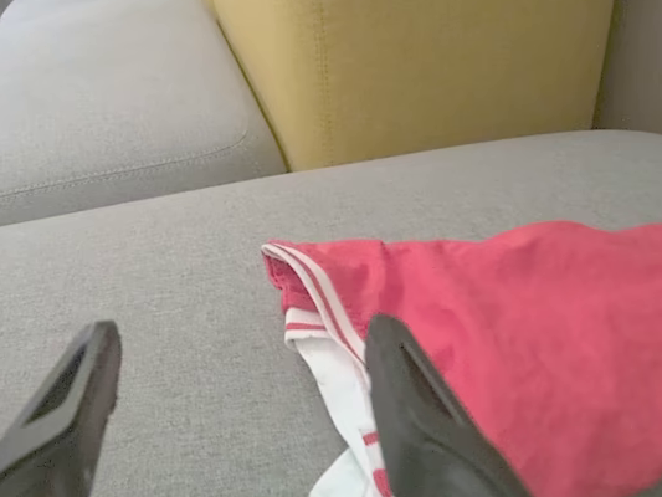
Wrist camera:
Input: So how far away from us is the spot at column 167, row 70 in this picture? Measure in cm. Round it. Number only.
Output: 83
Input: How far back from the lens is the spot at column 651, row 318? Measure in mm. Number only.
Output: 252
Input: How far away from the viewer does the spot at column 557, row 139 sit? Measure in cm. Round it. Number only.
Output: 54
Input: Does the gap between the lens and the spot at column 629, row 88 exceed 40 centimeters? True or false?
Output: True
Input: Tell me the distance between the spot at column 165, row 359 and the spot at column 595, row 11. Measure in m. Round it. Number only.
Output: 0.53
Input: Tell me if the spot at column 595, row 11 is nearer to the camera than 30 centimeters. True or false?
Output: False
